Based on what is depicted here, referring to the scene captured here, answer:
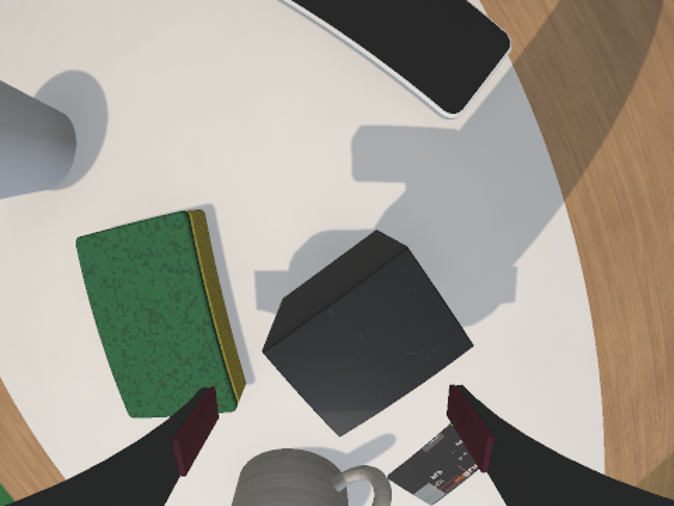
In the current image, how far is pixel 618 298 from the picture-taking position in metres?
0.222

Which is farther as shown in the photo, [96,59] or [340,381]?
[96,59]

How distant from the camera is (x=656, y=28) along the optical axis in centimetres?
19.3

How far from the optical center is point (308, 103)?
0.644 ft

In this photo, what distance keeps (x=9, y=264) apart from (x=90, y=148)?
11.4cm

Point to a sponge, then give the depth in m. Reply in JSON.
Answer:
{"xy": [162, 312], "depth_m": 0.177}

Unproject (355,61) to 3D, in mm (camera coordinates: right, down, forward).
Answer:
(11, -109, 194)

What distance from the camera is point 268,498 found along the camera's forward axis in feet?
0.583

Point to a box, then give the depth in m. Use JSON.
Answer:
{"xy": [364, 333], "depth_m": 0.133}

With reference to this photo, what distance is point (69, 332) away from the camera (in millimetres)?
209

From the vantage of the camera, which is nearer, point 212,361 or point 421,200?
point 212,361

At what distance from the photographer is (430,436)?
22.8cm

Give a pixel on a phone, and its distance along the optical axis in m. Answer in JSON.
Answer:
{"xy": [419, 44], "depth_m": 0.185}

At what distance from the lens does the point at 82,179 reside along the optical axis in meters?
0.196

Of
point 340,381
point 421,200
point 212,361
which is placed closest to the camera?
point 340,381

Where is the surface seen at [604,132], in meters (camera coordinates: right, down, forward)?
(0.185, -0.083, 0.204)

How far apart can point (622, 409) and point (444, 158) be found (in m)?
0.267

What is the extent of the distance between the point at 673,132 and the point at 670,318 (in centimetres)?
15.6

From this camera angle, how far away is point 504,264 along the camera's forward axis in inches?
8.40

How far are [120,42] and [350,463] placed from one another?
0.317 m

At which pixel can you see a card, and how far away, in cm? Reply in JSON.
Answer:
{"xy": [435, 467], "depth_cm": 23.2}
